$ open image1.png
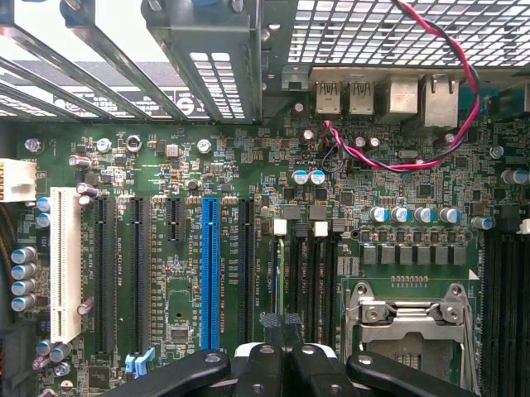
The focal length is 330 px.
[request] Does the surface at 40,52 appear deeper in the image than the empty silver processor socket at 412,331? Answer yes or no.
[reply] no
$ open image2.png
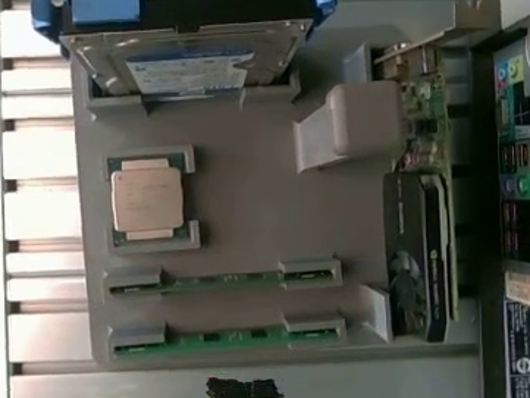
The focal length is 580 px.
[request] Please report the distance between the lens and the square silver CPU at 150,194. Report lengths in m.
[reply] 0.354 meters
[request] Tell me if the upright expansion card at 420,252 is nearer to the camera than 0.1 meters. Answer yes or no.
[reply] no
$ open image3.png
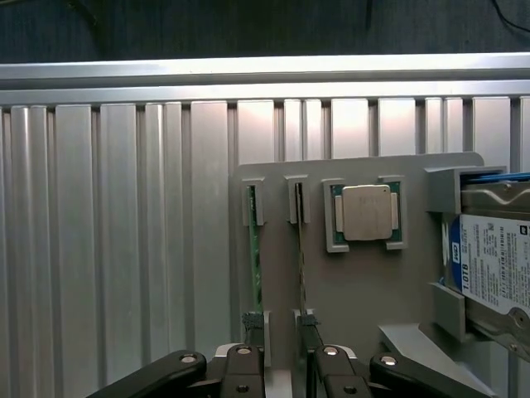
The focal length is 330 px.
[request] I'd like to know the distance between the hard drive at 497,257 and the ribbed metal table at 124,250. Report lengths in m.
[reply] 0.279 meters
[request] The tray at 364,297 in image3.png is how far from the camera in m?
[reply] 0.272 meters
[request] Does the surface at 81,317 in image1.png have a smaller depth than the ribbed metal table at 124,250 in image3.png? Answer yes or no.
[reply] yes
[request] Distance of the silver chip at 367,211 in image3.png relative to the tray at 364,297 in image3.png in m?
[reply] 0.074 meters
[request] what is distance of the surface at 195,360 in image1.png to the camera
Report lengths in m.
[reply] 0.088 meters
